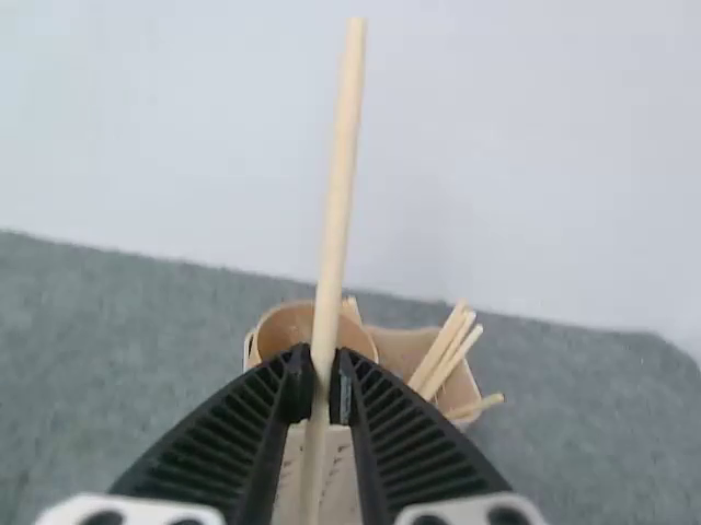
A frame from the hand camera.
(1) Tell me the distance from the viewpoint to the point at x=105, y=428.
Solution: 423 millimeters.
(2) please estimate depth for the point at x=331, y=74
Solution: 490 millimeters.
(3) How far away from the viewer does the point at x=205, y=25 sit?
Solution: 471 millimeters.
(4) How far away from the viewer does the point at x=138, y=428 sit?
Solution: 426 millimeters.
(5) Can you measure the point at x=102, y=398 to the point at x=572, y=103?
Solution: 520 millimeters.
